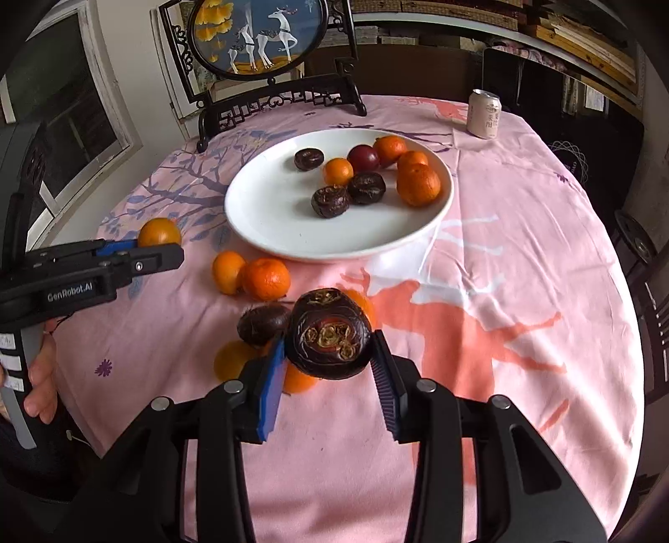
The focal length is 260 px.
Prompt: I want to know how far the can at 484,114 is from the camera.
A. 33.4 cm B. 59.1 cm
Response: A. 33.4 cm

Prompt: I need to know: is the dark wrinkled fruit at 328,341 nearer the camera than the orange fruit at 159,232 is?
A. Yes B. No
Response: A. Yes

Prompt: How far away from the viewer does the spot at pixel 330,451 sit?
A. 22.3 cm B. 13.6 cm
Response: B. 13.6 cm

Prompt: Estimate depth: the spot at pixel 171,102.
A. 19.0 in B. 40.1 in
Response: B. 40.1 in

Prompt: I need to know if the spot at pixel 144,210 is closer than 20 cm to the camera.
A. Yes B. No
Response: B. No

